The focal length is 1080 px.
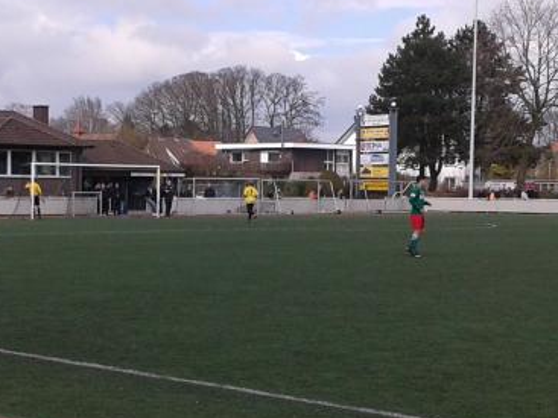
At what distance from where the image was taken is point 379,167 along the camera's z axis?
64731mm

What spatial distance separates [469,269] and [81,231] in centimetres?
1777

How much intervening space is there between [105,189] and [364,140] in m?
17.8

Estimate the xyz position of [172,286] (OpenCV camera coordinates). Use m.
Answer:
(-1.84, 1.34, 18.62)

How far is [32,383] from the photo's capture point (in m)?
10.1

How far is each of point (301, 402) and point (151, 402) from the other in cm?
132

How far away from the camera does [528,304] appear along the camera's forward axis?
1676 cm

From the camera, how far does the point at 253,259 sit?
82.6 ft

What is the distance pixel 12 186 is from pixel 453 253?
36694 mm

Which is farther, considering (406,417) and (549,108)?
(549,108)

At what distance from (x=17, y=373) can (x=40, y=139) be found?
172 ft

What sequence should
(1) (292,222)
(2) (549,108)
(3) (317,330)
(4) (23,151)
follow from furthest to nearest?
(2) (549,108) > (4) (23,151) > (1) (292,222) > (3) (317,330)

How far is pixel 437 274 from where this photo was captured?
853 inches

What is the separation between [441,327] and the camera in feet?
46.0

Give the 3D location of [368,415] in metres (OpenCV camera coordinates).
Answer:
(0.74, 1.71, 8.92)

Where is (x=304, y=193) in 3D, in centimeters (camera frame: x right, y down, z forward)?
(162, -95, 6810)

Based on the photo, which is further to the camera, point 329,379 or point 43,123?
point 43,123

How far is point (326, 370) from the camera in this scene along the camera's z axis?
35.7 ft

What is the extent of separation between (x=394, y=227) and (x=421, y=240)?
1017cm

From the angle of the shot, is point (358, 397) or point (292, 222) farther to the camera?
point (292, 222)

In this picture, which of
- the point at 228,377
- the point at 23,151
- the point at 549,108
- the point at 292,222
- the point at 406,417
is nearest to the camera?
the point at 406,417

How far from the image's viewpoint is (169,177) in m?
62.7

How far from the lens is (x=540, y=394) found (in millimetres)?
9865
